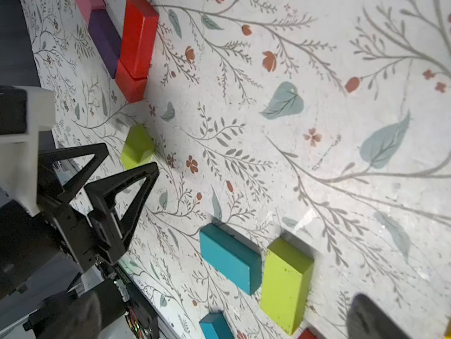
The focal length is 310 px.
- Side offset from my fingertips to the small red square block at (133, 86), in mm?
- 90 mm to the left
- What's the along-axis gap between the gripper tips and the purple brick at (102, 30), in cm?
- About 25.6 cm
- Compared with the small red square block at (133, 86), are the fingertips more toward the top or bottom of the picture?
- Bottom
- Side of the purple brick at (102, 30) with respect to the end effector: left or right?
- Left
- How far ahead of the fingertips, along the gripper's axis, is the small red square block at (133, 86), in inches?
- About 8.6 in
